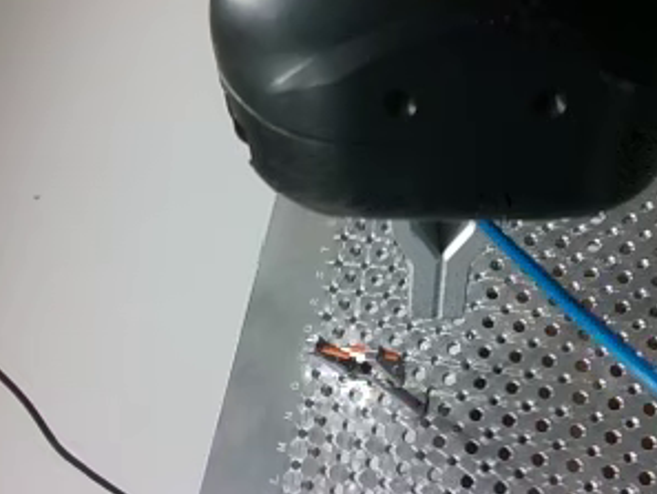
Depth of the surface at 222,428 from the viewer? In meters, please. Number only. 0.459
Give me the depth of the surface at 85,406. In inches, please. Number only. 51.5
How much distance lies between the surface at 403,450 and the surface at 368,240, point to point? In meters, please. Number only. 0.147
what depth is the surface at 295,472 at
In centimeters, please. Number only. 43.4
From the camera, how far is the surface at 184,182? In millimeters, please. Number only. 1429
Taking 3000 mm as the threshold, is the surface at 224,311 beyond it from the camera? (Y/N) N
